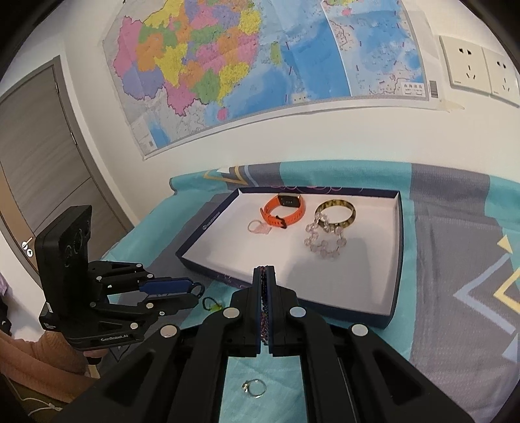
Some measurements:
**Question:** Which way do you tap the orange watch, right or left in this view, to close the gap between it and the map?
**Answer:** left

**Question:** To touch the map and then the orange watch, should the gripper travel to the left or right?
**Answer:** right

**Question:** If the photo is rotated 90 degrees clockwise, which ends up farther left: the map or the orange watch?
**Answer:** the orange watch

